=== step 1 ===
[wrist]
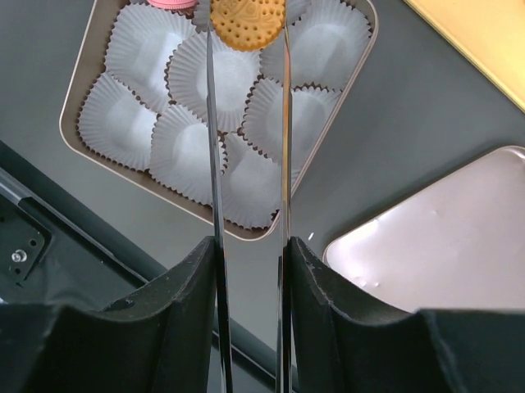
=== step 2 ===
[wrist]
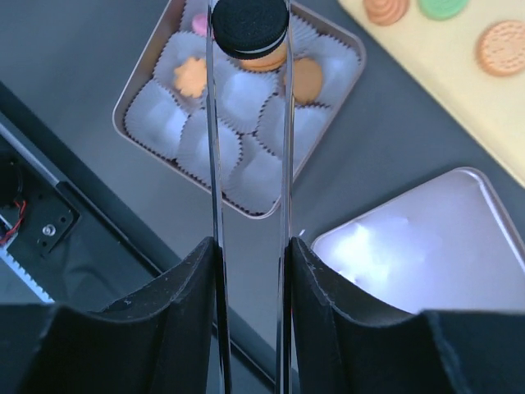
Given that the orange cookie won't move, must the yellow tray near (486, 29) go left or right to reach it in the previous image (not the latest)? left
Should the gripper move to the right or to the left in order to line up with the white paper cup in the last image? left
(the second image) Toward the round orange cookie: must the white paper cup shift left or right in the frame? right
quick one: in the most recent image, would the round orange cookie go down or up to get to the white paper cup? down
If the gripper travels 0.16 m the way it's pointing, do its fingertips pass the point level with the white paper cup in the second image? Nope
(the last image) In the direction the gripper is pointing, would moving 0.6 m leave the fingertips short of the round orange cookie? Nope
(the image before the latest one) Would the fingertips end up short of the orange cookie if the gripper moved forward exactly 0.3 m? Nope
